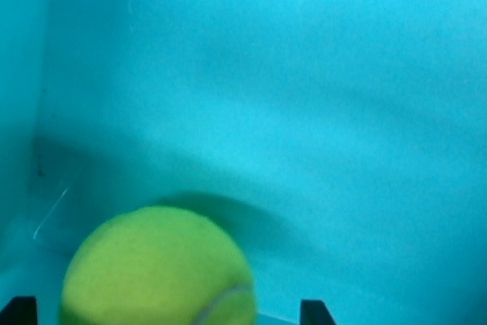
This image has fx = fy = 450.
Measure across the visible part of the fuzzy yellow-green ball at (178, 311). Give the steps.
Physical span: about 6.4 cm
Endpoints: (58, 311), (256, 311)
Apparent span = 256 - 58 = 198 px
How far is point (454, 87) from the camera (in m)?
0.138
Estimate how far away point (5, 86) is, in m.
0.136
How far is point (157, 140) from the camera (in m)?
0.161
